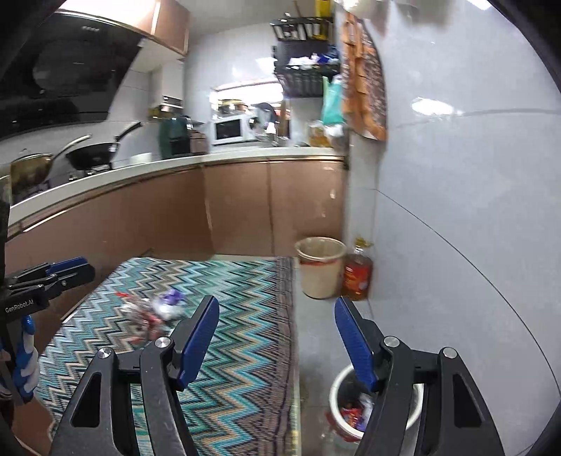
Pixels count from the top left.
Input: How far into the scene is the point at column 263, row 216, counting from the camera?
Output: About 137.5 cm.
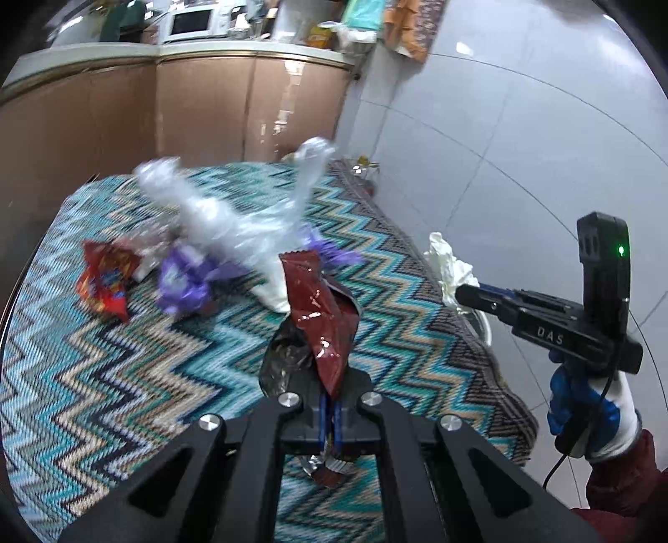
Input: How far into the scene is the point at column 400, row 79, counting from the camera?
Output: About 81.6 cm.
